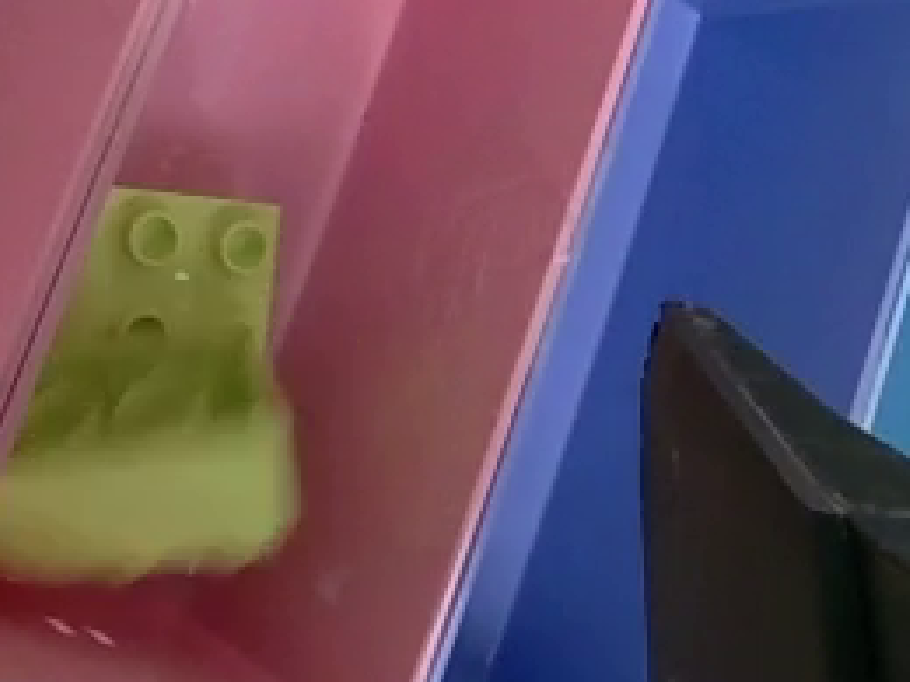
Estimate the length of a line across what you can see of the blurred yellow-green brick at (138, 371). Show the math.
Physical size ≈ 5.9 cm
Opposite edges: (138, 190), (138, 575)
Size in the image = 575 − 190 = 385 px
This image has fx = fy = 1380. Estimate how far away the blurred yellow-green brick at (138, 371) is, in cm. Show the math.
Distance = focal length × physical size / size in the image = 1380 × 5.9 / 385 = 21.1 cm
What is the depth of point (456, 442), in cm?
20.9
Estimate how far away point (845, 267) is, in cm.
25.6
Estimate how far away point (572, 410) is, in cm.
29.8
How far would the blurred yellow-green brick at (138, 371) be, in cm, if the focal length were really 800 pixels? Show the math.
Distance = focal length × physical size / size in the image = 800 × 5.9 / 385 = 12.3 cm
